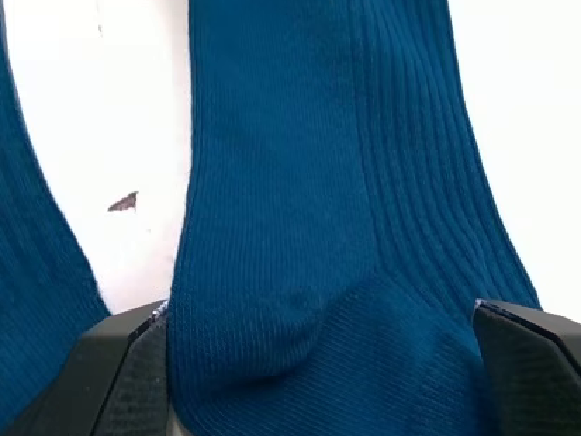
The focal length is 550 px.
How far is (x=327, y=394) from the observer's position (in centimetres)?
9.8

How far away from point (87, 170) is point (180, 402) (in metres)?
0.050

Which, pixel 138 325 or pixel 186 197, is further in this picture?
pixel 186 197

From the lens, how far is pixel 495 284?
0.124 metres

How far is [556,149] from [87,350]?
150 millimetres

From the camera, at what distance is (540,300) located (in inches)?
5.31

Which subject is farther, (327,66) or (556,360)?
(327,66)

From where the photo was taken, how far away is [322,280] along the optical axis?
109mm

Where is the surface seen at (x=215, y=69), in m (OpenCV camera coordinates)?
(-0.017, -0.034, 0.129)

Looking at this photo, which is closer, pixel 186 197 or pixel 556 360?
pixel 556 360

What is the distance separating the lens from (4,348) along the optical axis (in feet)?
0.283

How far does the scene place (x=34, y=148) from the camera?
108 millimetres

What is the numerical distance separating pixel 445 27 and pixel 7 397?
0.459ft

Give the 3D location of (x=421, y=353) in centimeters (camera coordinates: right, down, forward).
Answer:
(2.5, 2.6, 10.5)

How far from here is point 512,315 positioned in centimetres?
8.8

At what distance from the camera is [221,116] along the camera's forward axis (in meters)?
0.124

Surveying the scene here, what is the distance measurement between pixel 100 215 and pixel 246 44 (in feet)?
0.188

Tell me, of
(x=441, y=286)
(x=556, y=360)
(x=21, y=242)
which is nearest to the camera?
(x=556, y=360)

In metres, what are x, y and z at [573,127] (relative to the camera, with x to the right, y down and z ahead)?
(0.091, -0.029, 0.180)

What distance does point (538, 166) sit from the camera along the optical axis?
16.3cm

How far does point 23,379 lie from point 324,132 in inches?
3.18

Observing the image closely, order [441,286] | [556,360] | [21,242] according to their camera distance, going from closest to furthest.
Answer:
[556,360] < [21,242] < [441,286]
